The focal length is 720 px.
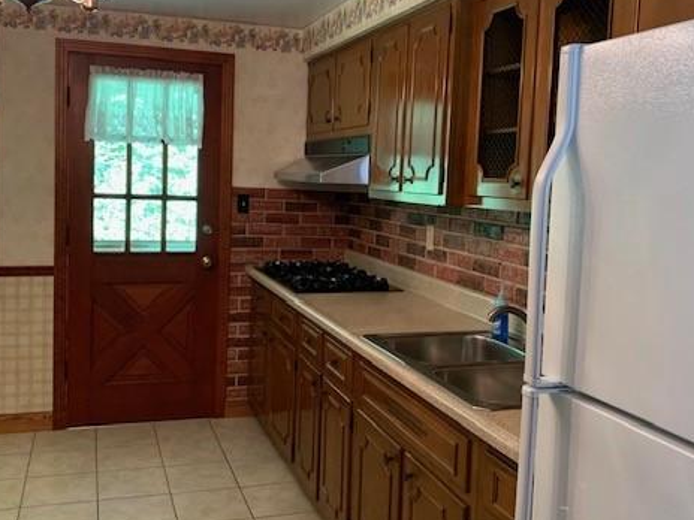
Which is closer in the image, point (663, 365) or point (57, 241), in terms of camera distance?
point (663, 365)

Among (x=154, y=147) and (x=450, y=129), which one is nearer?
(x=450, y=129)

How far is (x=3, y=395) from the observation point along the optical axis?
4.02m

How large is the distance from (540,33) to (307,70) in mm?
2408

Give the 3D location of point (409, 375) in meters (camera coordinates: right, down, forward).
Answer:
(0.18, 0.34, 2.14)

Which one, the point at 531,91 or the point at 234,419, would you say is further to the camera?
the point at 234,419

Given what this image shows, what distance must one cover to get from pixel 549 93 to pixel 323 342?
1370 millimetres

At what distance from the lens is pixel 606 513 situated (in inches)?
44.9

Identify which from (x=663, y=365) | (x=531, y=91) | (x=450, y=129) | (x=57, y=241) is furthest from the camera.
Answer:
(x=57, y=241)

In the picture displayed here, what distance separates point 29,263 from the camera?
13.0 feet

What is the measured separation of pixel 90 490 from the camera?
133 inches

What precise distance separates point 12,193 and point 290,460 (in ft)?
6.85

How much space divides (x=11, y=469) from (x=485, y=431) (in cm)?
279

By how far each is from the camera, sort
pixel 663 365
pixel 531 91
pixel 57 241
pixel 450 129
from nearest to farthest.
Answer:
pixel 663 365 < pixel 531 91 < pixel 450 129 < pixel 57 241

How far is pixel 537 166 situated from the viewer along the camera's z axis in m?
2.16

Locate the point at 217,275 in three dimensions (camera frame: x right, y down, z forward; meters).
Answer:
(-0.78, 0.09, 4.33)

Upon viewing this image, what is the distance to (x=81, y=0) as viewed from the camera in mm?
2190

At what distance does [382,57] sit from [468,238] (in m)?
0.91

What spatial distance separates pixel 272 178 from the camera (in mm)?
4380

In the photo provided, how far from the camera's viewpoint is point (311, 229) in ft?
14.8

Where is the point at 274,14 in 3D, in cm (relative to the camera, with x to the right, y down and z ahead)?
(-40, -137, 395)

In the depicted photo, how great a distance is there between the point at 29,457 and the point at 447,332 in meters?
2.39

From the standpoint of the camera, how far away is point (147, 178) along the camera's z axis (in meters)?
4.12
